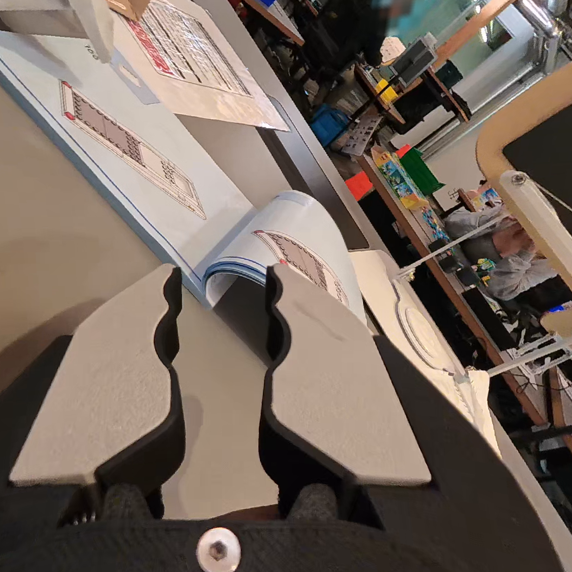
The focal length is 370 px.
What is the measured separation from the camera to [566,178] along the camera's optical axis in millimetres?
421

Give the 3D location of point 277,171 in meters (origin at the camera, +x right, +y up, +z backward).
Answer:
(-0.015, 0.124, -0.410)

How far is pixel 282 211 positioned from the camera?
10.21 inches

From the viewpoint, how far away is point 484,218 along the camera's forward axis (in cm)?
203.3

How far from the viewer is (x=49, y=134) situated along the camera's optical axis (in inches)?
7.40

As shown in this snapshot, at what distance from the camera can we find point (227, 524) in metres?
0.05

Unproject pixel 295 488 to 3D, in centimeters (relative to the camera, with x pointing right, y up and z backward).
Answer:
(0.1, -4.0, -7.5)

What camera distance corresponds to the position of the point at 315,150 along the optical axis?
56.1cm

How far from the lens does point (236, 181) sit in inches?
12.89

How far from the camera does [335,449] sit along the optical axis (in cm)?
6.9

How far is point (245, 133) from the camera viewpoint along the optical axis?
15.74 inches

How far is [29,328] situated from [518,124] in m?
0.49

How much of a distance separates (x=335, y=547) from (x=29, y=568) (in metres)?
0.04

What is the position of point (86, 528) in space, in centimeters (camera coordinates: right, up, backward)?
(-2.8, -3.4, -4.8)
